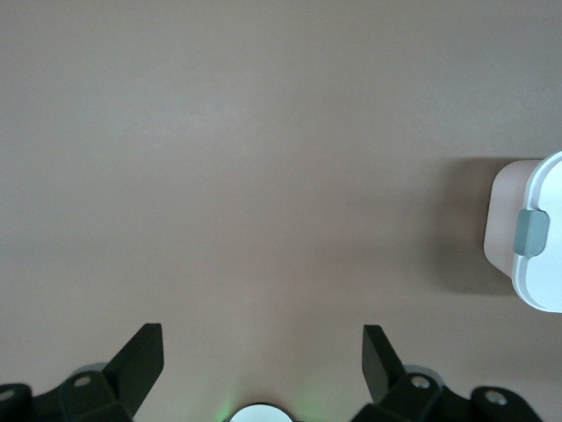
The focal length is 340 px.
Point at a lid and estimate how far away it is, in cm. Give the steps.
Position in the image: (537, 248)
Edges: (537, 166), (537, 308)
Size in the image = 308 - 166 = 142 px
Real size ≈ 20.5 cm
Depth = focal length * real size / size in the image = 340 * 20.5 / 142 = 49.1 cm
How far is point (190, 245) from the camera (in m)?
0.648
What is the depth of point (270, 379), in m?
0.693
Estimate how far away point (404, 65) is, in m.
0.578
